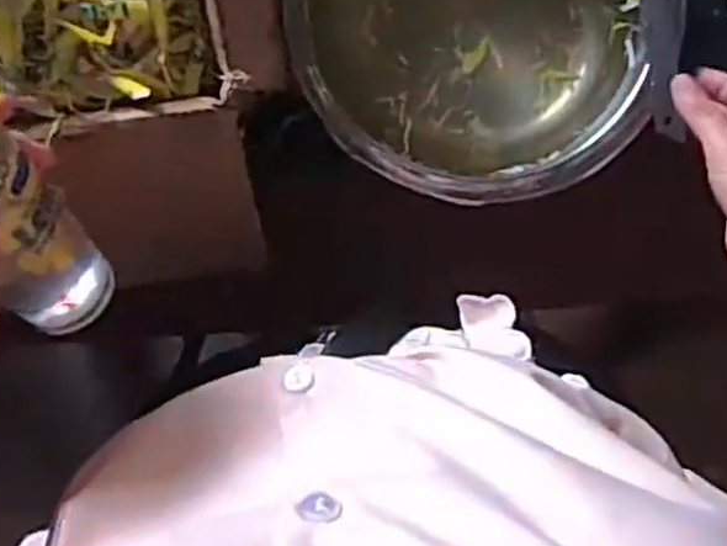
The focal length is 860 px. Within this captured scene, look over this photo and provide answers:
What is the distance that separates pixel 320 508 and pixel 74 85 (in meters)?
0.283

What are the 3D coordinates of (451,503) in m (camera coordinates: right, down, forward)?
(0.025, 0.066, 0.252)

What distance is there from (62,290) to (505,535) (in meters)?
0.206

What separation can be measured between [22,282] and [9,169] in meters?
0.053

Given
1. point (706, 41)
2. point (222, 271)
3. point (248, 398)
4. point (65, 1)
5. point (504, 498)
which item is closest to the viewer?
point (504, 498)

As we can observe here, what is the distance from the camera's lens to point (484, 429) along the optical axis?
28.7 cm

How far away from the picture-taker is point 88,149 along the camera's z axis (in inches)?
16.89

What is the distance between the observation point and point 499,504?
249 millimetres

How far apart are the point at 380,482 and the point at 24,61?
299 millimetres

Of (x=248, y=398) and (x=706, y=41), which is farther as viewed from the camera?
(x=706, y=41)

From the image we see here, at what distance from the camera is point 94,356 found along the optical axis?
49.1cm

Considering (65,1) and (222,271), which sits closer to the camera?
(65,1)

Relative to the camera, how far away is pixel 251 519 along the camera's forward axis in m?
0.256

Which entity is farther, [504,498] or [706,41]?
[706,41]

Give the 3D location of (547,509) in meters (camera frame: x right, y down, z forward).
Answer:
(0.052, 0.066, 0.246)

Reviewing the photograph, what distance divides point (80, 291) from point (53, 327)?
0.019 metres

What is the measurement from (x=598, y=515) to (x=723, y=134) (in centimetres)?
27.5

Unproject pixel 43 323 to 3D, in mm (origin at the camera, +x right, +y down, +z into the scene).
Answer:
(-130, 20, 353)

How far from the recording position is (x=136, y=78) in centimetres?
43.5

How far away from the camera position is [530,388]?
33.1cm

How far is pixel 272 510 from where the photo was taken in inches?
10.16

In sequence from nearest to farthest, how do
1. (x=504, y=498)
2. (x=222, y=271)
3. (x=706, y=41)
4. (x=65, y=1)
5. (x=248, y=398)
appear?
1. (x=504, y=498)
2. (x=248, y=398)
3. (x=65, y=1)
4. (x=222, y=271)
5. (x=706, y=41)

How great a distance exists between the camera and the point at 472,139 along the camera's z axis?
21.49 inches
